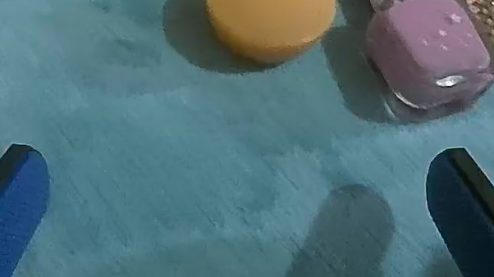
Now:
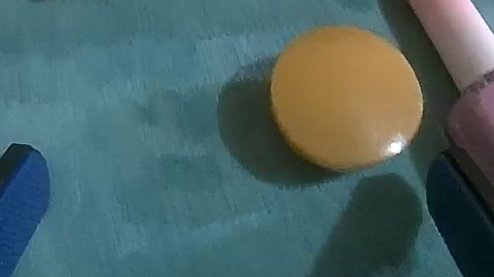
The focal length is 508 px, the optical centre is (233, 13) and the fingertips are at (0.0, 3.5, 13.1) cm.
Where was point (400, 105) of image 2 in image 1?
[316, 8]
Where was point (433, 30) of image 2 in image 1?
out of view
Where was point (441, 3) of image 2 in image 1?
out of view
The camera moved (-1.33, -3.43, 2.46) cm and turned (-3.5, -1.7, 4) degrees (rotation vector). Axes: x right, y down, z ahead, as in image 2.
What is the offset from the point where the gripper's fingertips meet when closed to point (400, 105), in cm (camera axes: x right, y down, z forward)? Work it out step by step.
Match in image 1: (316, 8)
Lens distortion: small
Without the rotation = (316, 8) rotated by (3.5, 1.7, -4) degrees = (330, -30)
Disparity in y = -30 - 105 = -135 px
Pixels from centre = -30 - 13 = -43 px
Depth = (focal length * move down - pixels from centre * move ahead) / disparity = (508 * (-3.43) - (-43) * 2.46) / (-135) = (-1742.44 - (-105.78)) / (-135) = -1636.66 / (-135) = 12.1 cm
Right of the camera: about 4.2 cm
Down from the camera: about 2.3 cm
From the fingertips = (right, down, depth) - fingertips = (4.2, 2.3, 12.1) - (0.0, 3.5, 13.1) = (4.2, -1.2, -1.0) cm
Between the fingers? maybe
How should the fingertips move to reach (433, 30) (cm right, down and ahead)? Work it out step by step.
Match in image 1: out of view, so can't triangulate
Depth: about 14.1 cm
Right of the camera: about 5.9 cm
Down from the camera: about 0.5 cm
From the fingertips = (right, down, depth) - fingertips = (5.9, 0.5, 14.1) - (0.0, 3.5, 13.1) = (5.9, -3.0, 1.0) cm
Between the fingers? no
